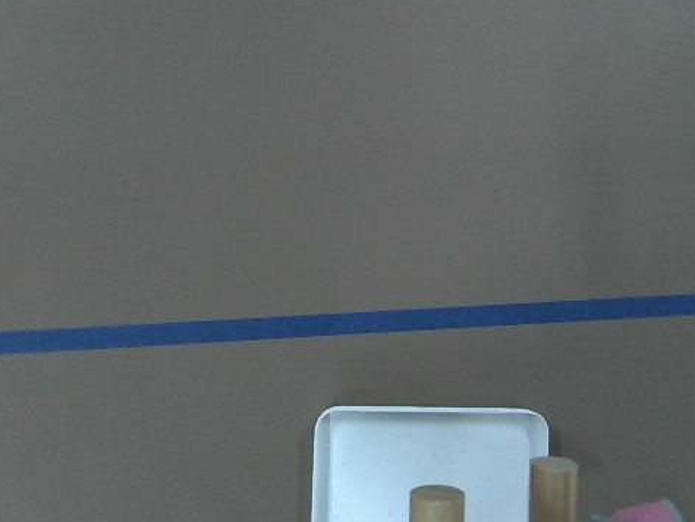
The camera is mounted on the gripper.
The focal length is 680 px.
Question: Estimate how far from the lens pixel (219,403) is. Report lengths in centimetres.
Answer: About 31.0 centimetres

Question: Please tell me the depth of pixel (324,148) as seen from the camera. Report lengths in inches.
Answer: About 12.3 inches

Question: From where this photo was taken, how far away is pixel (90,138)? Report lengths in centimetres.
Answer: About 31.2 centimetres

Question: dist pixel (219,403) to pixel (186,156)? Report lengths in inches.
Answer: About 4.4 inches

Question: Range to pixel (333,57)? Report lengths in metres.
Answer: About 0.314 metres

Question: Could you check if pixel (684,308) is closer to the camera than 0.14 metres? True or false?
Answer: False

